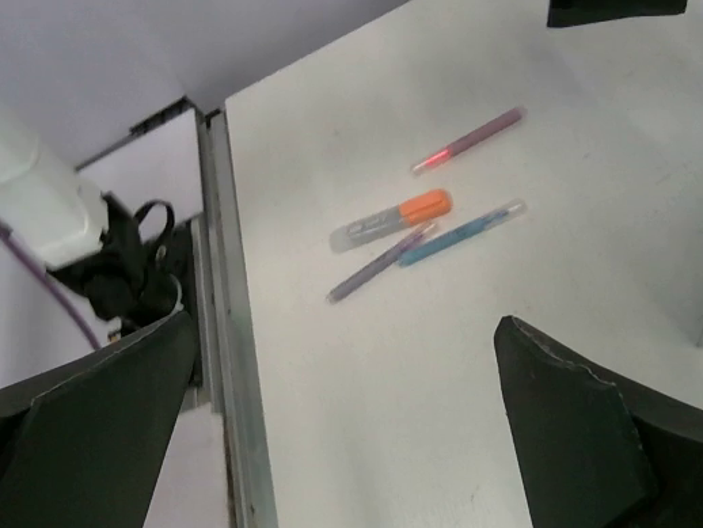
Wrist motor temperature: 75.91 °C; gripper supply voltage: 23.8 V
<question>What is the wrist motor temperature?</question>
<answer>The wrist motor temperature is 75.91 °C.</answer>
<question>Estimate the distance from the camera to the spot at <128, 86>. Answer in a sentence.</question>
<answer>The depth of the spot at <128, 86> is 27.9 inches.</answer>
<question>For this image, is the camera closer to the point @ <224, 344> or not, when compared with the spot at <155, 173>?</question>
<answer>yes</answer>
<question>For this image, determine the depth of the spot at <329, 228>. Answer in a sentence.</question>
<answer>From the lens, the spot at <329, 228> is about 21.1 inches away.</answer>
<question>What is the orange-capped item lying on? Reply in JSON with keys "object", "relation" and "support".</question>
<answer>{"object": "orange-capped item", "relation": "on", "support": "white surface"}</answer>
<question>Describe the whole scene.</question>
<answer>A white surface holds several pens or markers, including one with an orange cap and a blue one. Dark gripper fingers reach in from the bottom of the view. To the left, past a grey metallic edge, there is a white cylindrical object with black parts and a purplish cable.</answer>
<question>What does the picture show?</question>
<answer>A robot gripper's view of a few coloured pens or markers lying on a white surface.</answer>
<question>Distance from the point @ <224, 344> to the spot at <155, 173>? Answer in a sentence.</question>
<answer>A string stretched from the spot at <155, 173> to the point @ <224, 344> would measure 11.3 inches.</answer>
